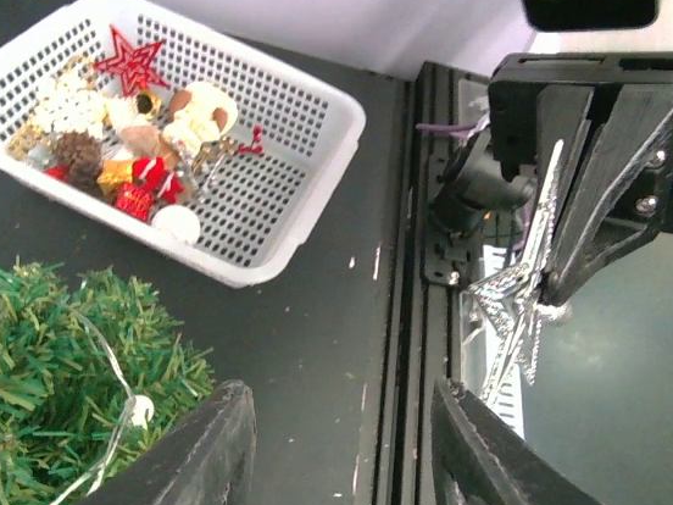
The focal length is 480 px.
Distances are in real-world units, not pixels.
* **the spot at (537, 101) to the spot at (49, 159) dist:** 516 millimeters
* **measured depth of the spot at (672, 70):** 169 millimeters
* **lens-to-spot at (634, 504) distance:** 483 millimeters
* **line length the spot at (634, 504) to the spot at (672, 70):** 484 millimeters
* **the spot at (562, 398) distance from viewpoint:** 525 millimeters
* **the spot at (562, 398)–the spot at (218, 26) distance:** 731 millimeters
